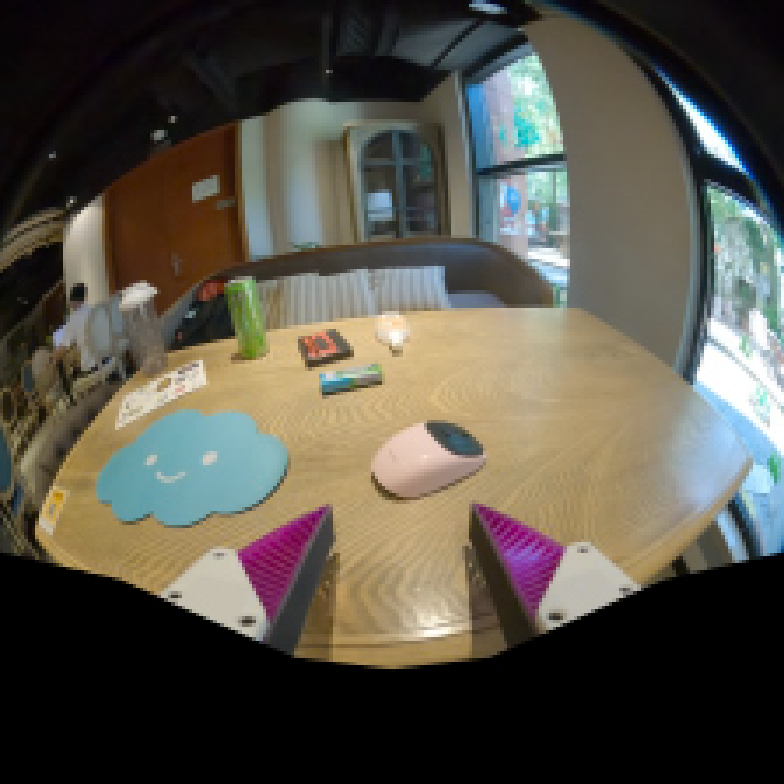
### Does the pink mouse at pixel (421, 460) measure under 2 cm across? Write 1 for yes and 0 for no.
0

### Depth check: is the pink mouse at pixel (421, 460) closer to or farther from the camera than the dark book at pixel (316, 348) is? Answer closer or farther.
Closer.

